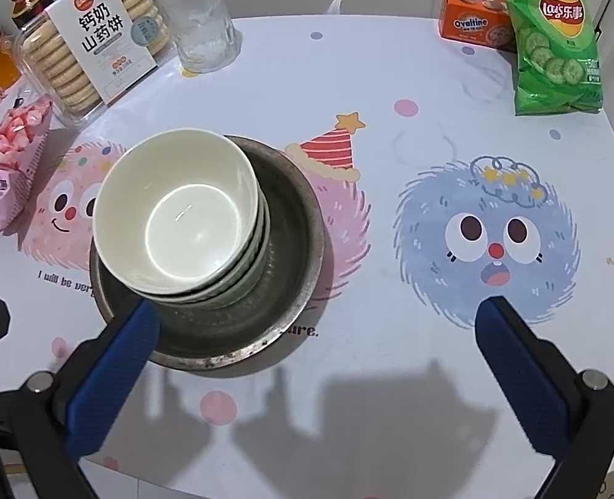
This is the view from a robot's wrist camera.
Need to know the nearer one: the point at [478, 74] or the point at [336, 277].
Closer: the point at [336, 277]
How far away from the viewer does the point at [40, 168] sit? Answer in cm. A rough figure will do.
About 37 cm from the camera.
Compare the depth of the point at [231, 313] and the point at [403, 470]; which is closer to the camera?
The point at [403, 470].
Find out if the point at [577, 75] is farther than 50 cm from the camera
no
What's the range from the camera to the point at [285, 113]? Answer in cm. A rough figure will do.
Depth: 36 cm.
how far is it the point at [403, 470] to the point at [577, 75]
Answer in cm. A rough figure will do.
That's roughly 40 cm.
